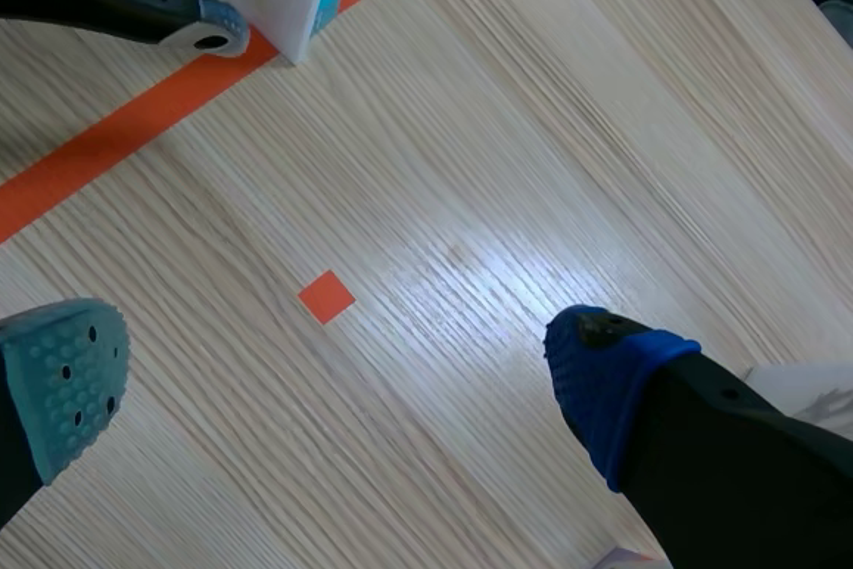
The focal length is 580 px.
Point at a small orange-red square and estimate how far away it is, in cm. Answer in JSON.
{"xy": [324, 297], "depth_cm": 27.0}
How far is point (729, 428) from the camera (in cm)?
7.3
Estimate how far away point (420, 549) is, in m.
0.265
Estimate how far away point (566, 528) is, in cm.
28.5
